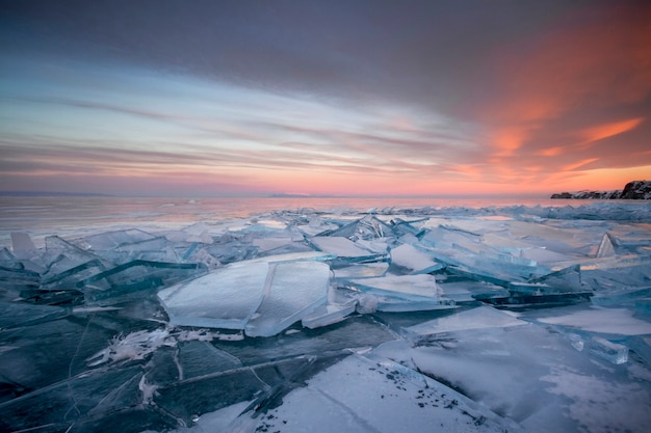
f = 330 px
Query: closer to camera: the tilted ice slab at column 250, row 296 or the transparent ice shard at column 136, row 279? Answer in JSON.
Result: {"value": "tilted ice slab"}
